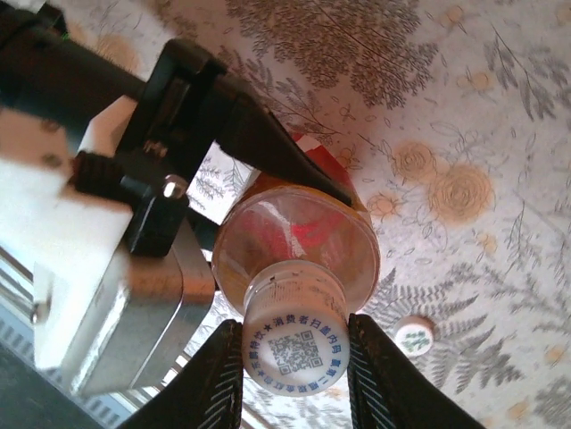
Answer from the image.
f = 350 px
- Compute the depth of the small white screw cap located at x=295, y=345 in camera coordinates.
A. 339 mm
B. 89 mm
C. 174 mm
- B. 89 mm
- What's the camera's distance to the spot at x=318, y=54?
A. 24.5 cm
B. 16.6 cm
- A. 24.5 cm
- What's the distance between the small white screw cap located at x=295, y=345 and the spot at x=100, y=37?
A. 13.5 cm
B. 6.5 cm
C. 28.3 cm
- C. 28.3 cm
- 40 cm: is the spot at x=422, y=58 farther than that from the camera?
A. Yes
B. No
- B. No
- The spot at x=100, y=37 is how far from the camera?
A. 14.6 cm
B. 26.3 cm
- B. 26.3 cm
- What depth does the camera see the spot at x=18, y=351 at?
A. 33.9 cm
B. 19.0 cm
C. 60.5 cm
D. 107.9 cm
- A. 33.9 cm
